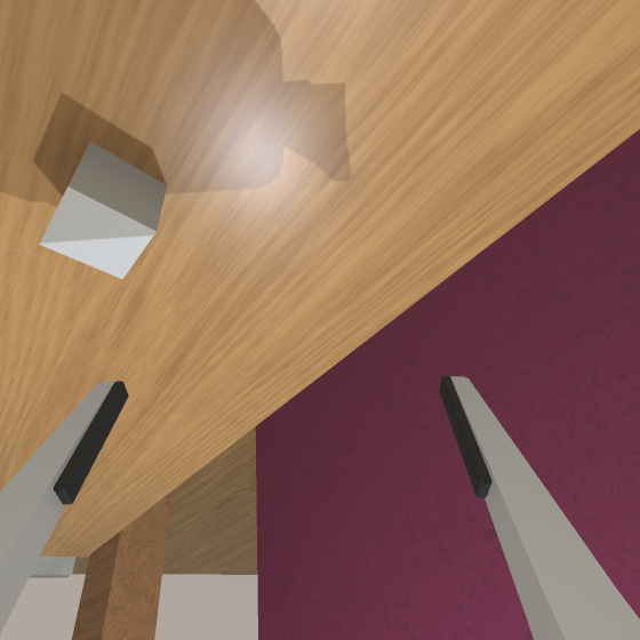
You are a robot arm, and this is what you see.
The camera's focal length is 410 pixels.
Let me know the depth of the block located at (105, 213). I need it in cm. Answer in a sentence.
Looking through the camera, the block located at (105, 213) is about 15.8 cm away.
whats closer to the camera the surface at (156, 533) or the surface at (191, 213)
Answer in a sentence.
Measured from the camera, the closer of the surface at (156, 533) and the surface at (191, 213) is the surface at (191, 213).
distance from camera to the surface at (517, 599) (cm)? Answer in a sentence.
Relative to the camera, the surface at (517, 599) sits at a depth of 46.0 cm.
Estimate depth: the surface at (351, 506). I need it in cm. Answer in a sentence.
The surface at (351, 506) is at a depth of 69.9 cm.
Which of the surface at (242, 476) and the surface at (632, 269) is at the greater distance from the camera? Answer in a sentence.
Between the surface at (242, 476) and the surface at (632, 269), the object deeper in the scene is the surface at (242, 476).
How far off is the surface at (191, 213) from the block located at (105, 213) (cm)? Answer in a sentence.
The distance separating the block located at (105, 213) and the surface at (191, 213) is roughly 4.8 cm.
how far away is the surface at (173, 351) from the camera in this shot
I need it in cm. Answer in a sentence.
The surface at (173, 351) sits 28.3 cm from the camera.
